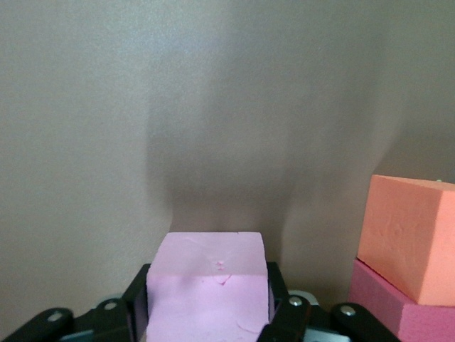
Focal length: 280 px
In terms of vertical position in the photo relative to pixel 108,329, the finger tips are further up.
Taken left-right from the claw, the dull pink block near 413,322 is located 10.7 cm right.
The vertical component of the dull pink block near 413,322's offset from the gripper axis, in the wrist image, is 1.6 cm down.
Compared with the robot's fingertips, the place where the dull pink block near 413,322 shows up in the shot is lower.
